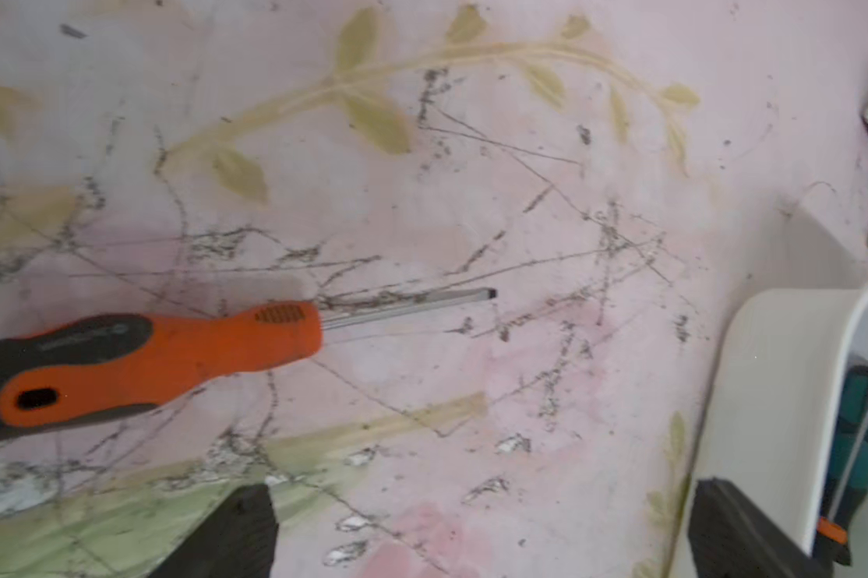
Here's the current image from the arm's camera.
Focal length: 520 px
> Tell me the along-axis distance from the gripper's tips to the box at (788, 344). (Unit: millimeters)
That'd be 133 millimeters.
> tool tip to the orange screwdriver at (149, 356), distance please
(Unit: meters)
The gap is 0.095 meters.
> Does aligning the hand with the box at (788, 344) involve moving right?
Yes
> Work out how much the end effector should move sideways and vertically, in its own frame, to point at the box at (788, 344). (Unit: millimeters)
Shift 144 millimeters to the right and 74 millimeters down.
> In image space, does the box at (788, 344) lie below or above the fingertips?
In the photo, the box at (788, 344) is above the fingertips.
